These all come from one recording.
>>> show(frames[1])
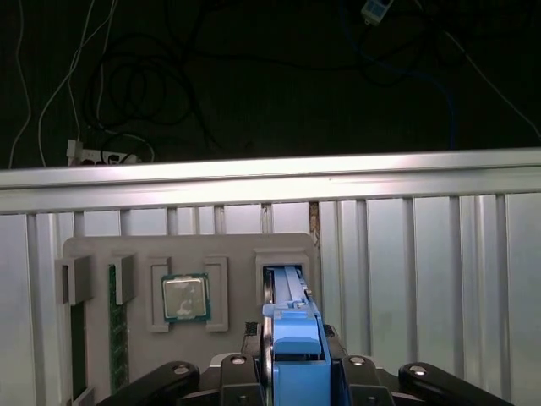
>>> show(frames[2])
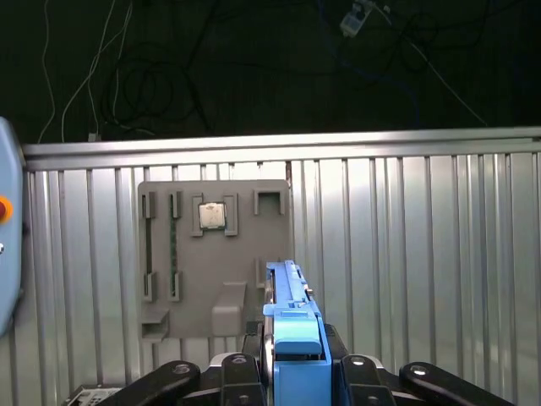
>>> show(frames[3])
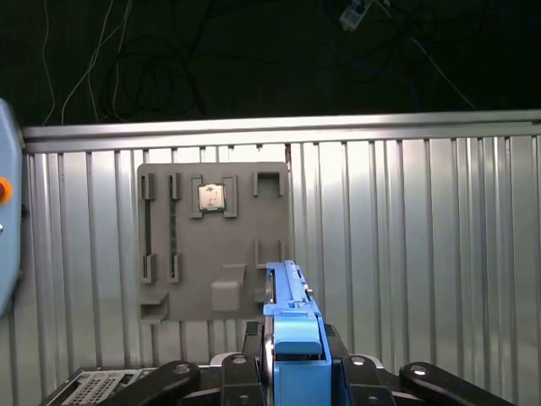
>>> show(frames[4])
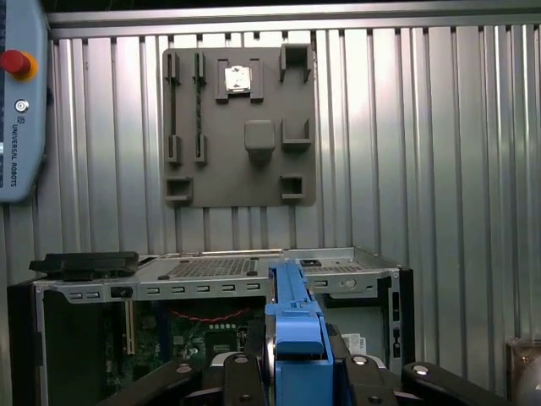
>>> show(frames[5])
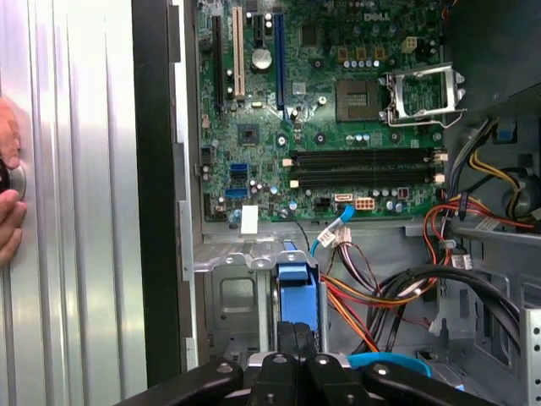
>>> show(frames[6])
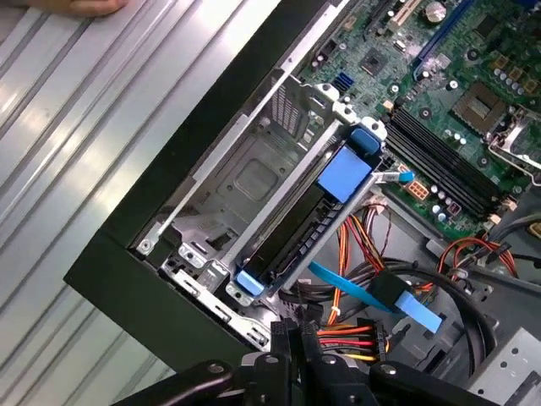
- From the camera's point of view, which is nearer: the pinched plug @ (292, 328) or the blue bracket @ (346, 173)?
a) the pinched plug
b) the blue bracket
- a)
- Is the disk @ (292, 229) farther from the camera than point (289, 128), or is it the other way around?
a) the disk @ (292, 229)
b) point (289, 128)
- b)
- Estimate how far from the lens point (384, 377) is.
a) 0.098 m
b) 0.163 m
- a)
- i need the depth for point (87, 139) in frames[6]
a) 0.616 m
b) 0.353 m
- b)
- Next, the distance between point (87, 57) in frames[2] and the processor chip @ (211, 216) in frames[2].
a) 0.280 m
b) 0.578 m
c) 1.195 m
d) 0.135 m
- c)
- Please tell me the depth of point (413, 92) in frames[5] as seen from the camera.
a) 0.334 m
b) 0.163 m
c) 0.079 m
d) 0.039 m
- a)
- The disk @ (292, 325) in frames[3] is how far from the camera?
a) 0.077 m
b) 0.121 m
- b)
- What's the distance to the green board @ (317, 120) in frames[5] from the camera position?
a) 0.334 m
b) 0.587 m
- a)
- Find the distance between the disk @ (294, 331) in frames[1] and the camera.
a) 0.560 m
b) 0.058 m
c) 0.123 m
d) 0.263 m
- c)
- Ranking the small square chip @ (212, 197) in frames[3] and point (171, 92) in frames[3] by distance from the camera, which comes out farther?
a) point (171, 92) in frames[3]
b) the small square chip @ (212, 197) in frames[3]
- a)
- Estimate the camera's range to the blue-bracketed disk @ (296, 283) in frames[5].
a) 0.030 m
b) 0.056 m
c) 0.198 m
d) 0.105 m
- c)
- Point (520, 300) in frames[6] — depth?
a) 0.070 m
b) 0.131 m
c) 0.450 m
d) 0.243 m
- d)
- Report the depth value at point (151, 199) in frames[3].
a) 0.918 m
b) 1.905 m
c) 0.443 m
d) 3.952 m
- c)
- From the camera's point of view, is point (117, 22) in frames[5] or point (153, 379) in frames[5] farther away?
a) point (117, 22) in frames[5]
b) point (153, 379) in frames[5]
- a)
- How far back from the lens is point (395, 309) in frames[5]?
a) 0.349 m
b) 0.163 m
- a)
